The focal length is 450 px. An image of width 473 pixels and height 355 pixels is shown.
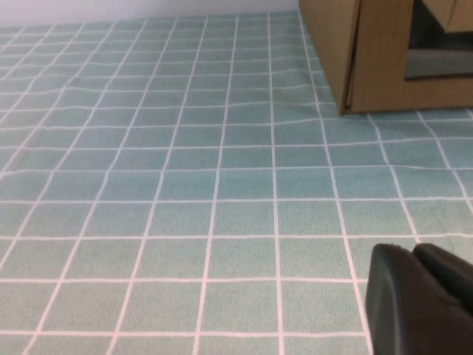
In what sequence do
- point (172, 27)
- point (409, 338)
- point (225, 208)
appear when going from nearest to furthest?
point (409, 338), point (225, 208), point (172, 27)

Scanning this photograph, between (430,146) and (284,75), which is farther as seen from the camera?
(284,75)

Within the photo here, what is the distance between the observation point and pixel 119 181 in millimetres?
363

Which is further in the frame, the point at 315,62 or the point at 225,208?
the point at 315,62

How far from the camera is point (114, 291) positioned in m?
0.28

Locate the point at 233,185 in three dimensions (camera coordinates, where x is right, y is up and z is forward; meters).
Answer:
(0.001, -0.001, 0.352)

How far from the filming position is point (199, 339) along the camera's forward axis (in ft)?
0.81

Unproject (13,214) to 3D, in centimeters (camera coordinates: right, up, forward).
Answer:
(-16.3, -2.3, 33.8)

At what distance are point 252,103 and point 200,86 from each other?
0.07m

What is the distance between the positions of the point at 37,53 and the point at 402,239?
50.9 cm

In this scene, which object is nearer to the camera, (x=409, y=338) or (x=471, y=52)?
(x=409, y=338)

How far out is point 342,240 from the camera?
0.30 meters

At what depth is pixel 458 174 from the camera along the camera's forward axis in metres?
0.35

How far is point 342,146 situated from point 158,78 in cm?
23.6

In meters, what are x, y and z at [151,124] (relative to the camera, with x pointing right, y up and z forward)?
(-0.077, 0.057, 0.432)

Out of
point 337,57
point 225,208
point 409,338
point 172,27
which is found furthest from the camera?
point 172,27

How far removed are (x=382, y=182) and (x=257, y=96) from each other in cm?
17.3

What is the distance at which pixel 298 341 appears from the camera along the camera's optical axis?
24.4cm

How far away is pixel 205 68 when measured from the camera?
1.716 feet

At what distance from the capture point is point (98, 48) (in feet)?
1.94

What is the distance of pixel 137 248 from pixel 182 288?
4.9 cm

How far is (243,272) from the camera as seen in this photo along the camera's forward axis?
0.28m

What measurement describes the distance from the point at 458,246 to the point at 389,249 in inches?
8.28
